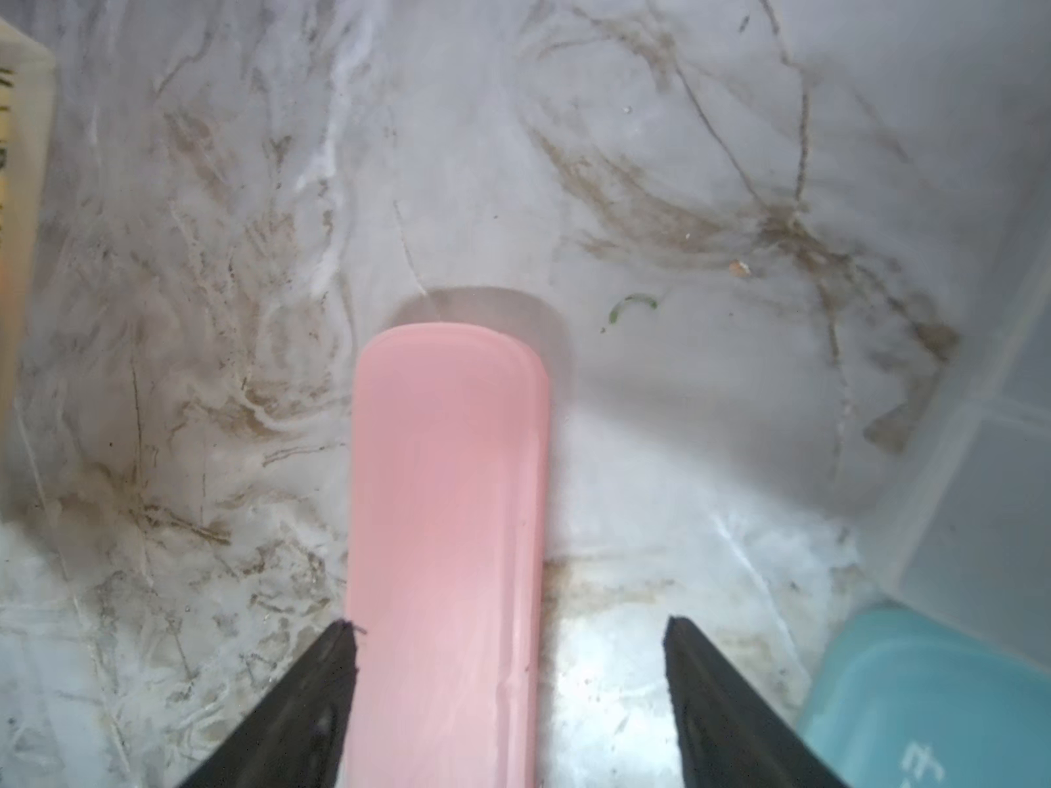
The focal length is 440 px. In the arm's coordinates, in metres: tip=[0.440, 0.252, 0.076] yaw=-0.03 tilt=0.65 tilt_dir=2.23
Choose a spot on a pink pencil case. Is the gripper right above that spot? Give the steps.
Pink pencil case: at (447, 478)
Where the gripper would land: (588, 560)
Error right in the picture ~ -0.047 m
Error up in the picture ~ 0.025 m
Picture right, in the arm's axes = (cos(yaw), sin(yaw)) = (cos(-0.03), sin(-0.03)) = (1.000, -0.030)
Picture up, in the arm's axes = (-sin(yaw), cos(yaw)) = (0.030, 1.000)
Move = error right * picture right + error up * picture up = -0.047 * (1.000, -0.030) + 0.025 * (0.030, 1.000) = (-0.046, 0.026) m
Target = tip + move = (0.440, 0.252) + (-0.046, 0.026) = (0.394, 0.278) m
Length of the move = sqrt((-0.046)**2 + 0.026**2) = 0.053 m
Lined up (within 0.02 m)? 0.053 >= 0.02, so no
